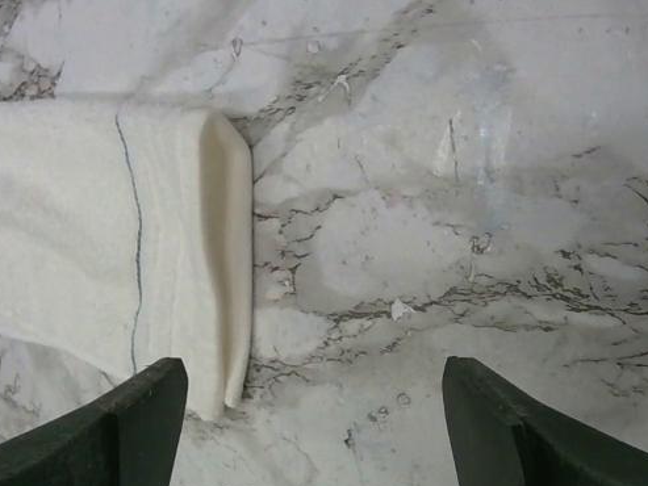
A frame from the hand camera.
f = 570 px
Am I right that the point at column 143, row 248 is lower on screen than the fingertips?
no
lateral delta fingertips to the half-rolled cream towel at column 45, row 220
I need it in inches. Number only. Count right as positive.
-6.8
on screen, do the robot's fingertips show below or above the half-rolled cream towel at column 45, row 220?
below
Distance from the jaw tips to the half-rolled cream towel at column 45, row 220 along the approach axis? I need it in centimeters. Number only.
18.0
